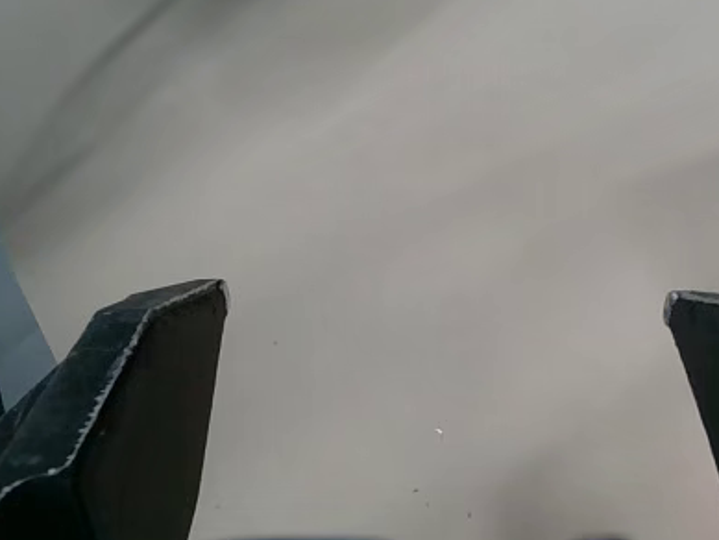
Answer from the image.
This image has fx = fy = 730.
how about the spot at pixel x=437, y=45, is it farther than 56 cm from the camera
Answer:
No.
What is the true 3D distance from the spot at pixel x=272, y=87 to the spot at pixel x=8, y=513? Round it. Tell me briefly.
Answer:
Roughly 22 cm.
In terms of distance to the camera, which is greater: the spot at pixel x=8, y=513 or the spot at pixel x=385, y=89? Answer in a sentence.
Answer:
The more distant is the spot at pixel x=385, y=89.
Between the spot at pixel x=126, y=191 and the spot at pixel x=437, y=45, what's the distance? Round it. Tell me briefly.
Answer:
12 cm or so.
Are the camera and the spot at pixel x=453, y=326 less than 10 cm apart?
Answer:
No.
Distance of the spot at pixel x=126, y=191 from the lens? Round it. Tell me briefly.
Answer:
Around 25 cm.
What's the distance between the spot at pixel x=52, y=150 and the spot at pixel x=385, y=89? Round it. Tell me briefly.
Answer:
Approximately 12 cm.
